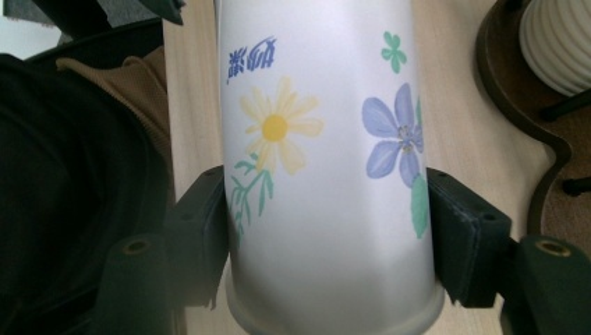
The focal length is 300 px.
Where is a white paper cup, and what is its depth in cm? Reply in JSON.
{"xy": [333, 275], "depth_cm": 5.5}
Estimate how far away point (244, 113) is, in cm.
6.0
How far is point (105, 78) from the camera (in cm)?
28.0
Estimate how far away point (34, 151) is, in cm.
22.1
